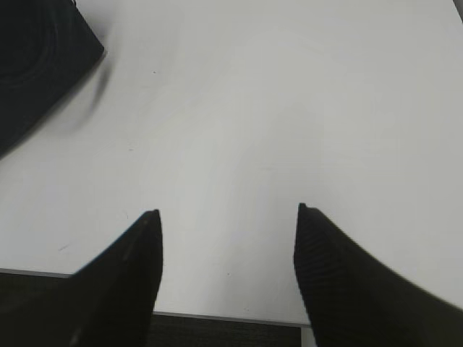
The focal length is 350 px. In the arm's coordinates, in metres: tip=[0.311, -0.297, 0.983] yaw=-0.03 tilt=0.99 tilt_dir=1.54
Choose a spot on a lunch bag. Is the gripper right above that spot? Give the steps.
Lunch bag: pixel (37, 64)
Spot straight below the gripper: (226, 323)
Gap right in the image ≈ -0.193 m
Gap up in the image ≈ 0.243 m
Image right, in the arm's axes = (cos(yaw), sin(yaw)) = (cos(-0.03), sin(-0.03)) = (1.000, -0.030)
Image up, in the arm's axes = (-sin(yaw), cos(yaw)) = (0.030, 1.000)
Move = gap right * image right + gap up * image up = -0.193 * (1.000, -0.030) + 0.243 * (0.030, 1.000) = (-0.186, 0.249) m
Target = tip + move = (0.311, -0.297) + (-0.186, 0.249) = (0.125, -0.048) m
Distance to move = sqrt((-0.186)^2 + 0.249^2) = 0.311 m
Lined up (within 0.02 m)? 0.311 >= 0.02, so no
